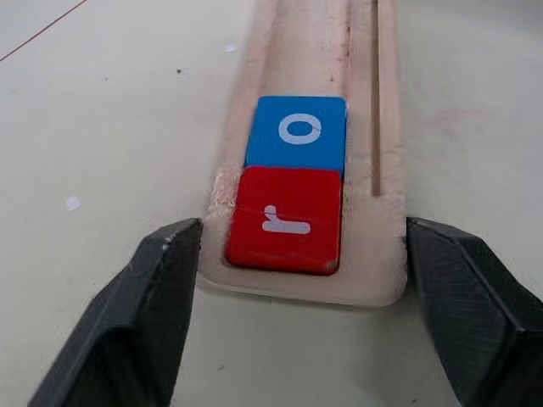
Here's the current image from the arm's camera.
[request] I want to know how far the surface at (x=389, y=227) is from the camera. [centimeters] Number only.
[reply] 9.5
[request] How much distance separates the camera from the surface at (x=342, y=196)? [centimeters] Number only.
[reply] 10.0
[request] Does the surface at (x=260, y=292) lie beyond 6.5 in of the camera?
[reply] no
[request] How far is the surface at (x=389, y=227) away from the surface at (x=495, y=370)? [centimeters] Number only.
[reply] 4.2
